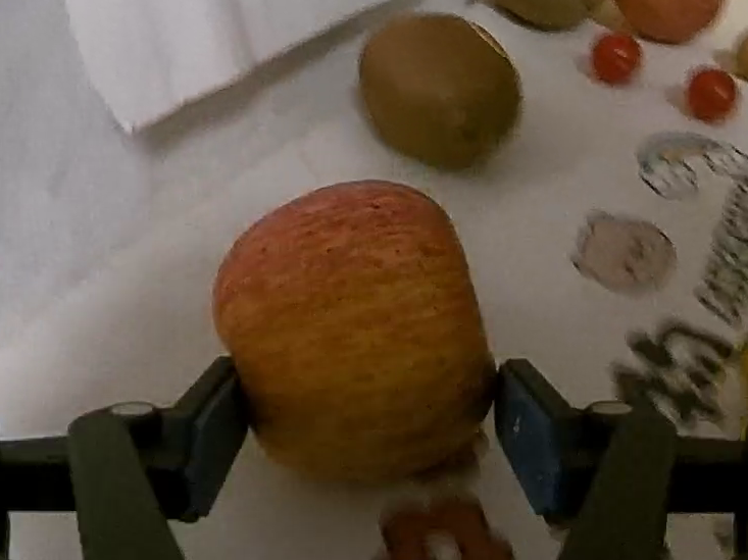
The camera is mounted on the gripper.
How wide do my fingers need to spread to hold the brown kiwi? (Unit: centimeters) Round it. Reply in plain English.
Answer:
The brown kiwi is roughly 6 cm across.
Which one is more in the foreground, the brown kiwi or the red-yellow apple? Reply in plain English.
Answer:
Between the red-yellow apple and the brown kiwi, the nearer to the camera turns out to be the red-yellow apple.
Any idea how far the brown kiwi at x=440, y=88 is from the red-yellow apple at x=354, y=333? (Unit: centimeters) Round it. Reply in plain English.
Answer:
distance from the brown kiwi to the red-yellow apple is roughly 14 cm
